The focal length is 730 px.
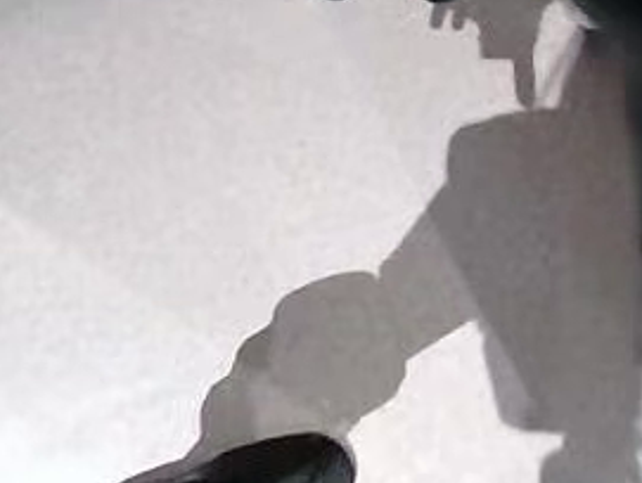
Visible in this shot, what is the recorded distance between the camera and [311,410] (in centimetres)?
52.4

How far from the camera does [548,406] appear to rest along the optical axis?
1.744ft

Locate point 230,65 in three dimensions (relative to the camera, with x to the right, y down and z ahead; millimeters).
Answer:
(-73, -147, 615)

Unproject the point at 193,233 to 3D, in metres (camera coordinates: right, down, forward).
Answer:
(-0.096, -0.006, 0.564)

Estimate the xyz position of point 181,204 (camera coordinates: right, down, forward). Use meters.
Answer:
(-0.106, -0.028, 0.571)

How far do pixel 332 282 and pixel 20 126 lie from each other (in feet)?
0.882

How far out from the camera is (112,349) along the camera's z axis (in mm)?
532

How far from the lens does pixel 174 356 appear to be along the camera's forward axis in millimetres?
532

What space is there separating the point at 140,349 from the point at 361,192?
0.203 metres

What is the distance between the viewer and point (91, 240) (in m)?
0.558

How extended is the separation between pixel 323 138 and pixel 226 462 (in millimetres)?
261

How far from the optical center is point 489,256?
567 mm

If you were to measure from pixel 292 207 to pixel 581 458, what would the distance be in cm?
28.8

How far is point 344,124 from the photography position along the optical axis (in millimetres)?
602

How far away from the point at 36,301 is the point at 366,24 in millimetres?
348

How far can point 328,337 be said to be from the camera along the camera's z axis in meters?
0.541

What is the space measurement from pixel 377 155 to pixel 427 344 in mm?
161

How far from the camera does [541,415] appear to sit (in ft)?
1.735
